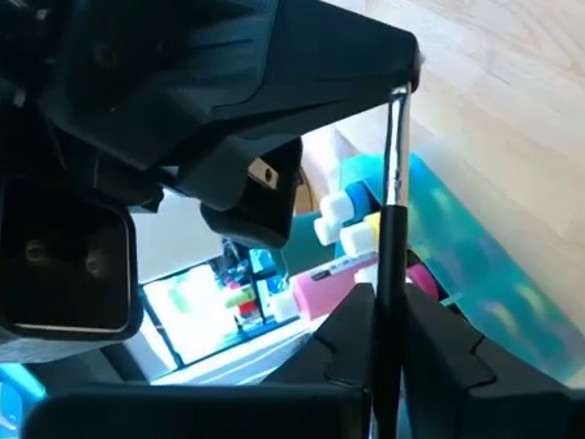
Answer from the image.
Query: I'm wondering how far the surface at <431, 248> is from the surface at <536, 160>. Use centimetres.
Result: 9.6 centimetres.
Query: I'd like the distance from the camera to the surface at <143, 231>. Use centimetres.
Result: 68.7 centimetres.
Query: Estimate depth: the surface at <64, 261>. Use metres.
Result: 0.125 metres.
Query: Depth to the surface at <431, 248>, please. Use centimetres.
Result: 31.2 centimetres.
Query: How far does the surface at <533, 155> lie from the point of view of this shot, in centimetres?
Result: 25.8 centimetres.
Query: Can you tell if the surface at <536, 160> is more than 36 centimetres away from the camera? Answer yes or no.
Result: No.
